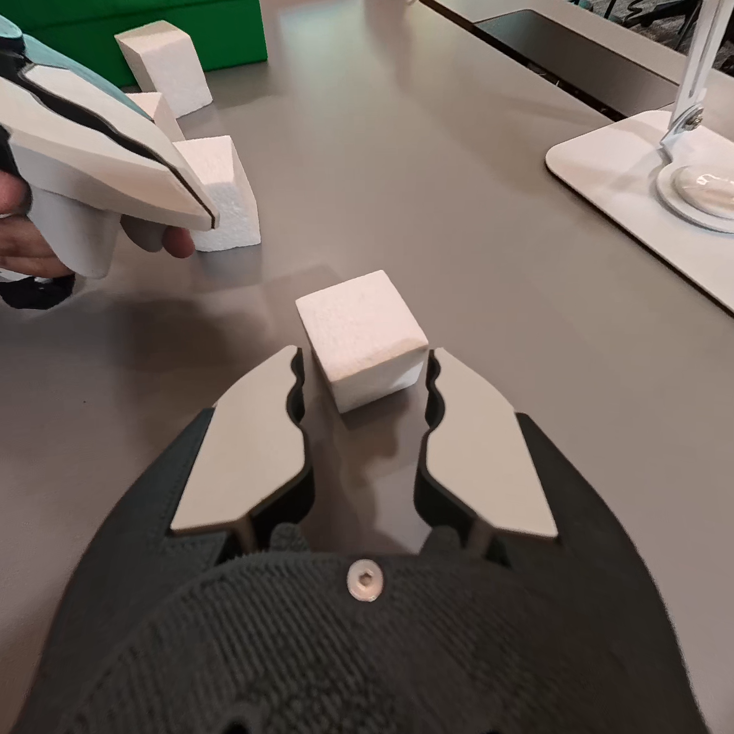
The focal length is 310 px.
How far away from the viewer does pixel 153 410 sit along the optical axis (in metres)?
0.176

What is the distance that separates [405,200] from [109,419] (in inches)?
10.04

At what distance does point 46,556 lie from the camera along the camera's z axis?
5.69 inches

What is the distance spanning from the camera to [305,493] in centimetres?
7.4

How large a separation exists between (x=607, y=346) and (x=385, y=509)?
16.9 centimetres

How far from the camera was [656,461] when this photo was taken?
0.532ft

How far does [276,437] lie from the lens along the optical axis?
0.082 meters

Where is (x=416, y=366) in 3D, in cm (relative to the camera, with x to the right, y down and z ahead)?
(2.5, 0.0, 15.4)

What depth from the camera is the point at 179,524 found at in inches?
2.43

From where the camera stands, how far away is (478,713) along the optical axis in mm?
38

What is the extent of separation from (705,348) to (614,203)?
12.9 centimetres

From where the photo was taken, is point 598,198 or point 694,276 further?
point 598,198

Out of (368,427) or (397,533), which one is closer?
(397,533)

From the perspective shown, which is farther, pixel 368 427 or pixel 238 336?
pixel 238 336

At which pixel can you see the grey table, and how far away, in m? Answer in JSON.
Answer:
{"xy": [437, 198], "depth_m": 0.254}

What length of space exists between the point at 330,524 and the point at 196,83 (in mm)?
406

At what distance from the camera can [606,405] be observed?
17.6 centimetres

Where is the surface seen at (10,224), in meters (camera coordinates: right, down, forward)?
(-0.161, -0.064, 0.139)
